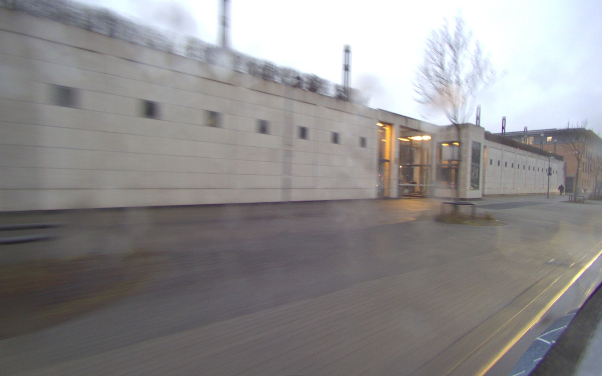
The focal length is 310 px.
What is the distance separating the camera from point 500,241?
25.5 feet

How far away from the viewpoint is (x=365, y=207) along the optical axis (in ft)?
47.3

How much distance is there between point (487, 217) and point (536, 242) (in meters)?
4.73

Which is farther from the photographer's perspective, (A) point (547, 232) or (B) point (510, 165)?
(B) point (510, 165)

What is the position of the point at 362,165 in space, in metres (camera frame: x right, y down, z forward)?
(3.94, -1.07, 18.66)

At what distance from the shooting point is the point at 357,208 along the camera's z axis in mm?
13658

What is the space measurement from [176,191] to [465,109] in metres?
11.6

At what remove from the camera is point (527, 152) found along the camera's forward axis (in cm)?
4000

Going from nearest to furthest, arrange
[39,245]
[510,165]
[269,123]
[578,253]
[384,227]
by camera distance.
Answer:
[39,245] < [578,253] < [384,227] < [269,123] < [510,165]

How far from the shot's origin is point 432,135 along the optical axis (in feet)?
82.0

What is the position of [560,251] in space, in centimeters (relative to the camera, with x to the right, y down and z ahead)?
(591, 145, 698)

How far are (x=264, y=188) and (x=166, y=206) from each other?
4.38 metres

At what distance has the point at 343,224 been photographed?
366 inches

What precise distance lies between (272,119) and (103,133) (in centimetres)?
683

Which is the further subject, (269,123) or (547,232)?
(269,123)

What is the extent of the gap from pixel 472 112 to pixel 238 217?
30.8 feet

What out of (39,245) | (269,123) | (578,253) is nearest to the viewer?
(39,245)

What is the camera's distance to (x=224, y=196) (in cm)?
1290

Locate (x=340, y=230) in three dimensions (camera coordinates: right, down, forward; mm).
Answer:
(1144, 1176, 8210)

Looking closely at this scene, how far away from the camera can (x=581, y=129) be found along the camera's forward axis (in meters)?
29.3

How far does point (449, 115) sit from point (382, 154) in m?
8.16

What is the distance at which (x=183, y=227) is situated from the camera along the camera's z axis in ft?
25.6

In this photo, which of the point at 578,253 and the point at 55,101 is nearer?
the point at 578,253
